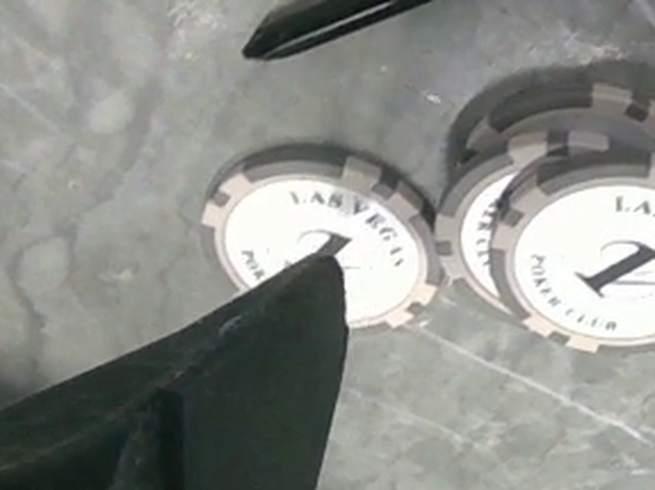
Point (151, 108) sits 16.1 centimeters from the camera.
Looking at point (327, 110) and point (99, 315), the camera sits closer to point (327, 110).
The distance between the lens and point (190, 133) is 16.3 centimeters.
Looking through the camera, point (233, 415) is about 11.0 centimeters away.
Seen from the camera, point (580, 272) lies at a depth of 14.3 centimeters.
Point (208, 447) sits 10.4 centimeters from the camera.
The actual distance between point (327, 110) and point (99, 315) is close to 6.8 centimeters.
